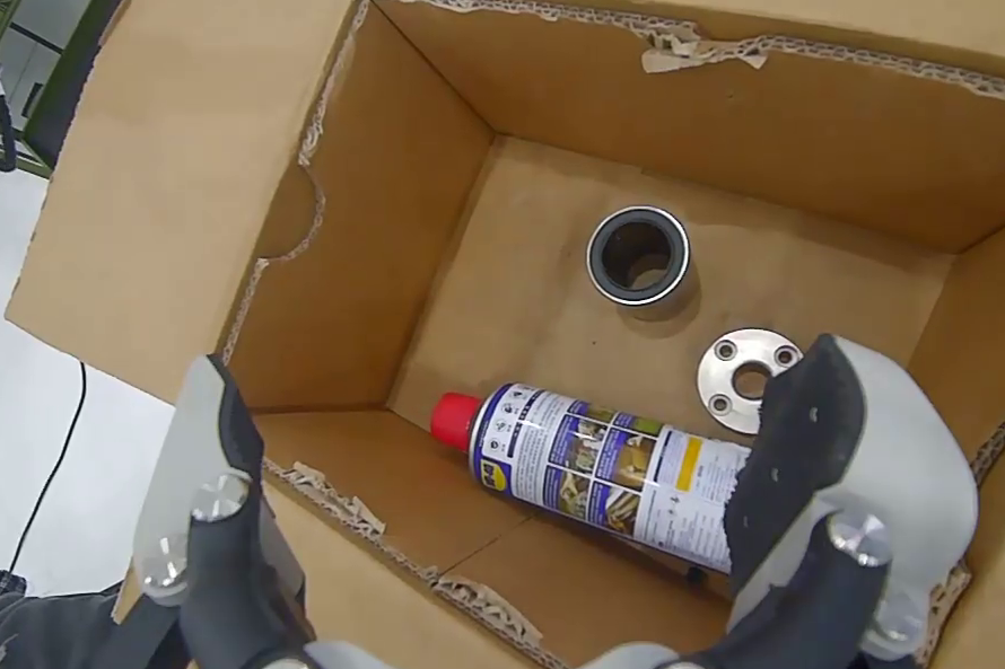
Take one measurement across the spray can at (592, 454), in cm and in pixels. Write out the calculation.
Real span ≈ 6.0 cm
Endpoints: (573, 521), (605, 410)
Span in pixels = √((605 − 573)² + (521 − 410)²) = 116 px
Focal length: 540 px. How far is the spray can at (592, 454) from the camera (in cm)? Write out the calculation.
Distance = focal length × real span ÷ span in pixels = 540 × 6.0 ÷ 116 = 27.9 cm
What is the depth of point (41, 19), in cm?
129.8
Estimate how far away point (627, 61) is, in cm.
22.3
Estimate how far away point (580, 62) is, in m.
0.240
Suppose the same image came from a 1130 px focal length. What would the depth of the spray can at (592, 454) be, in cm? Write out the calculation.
Distance = focal length × real span ÷ span in pixels = 1130 × 6.0 ÷ 116 = 58.4 cm
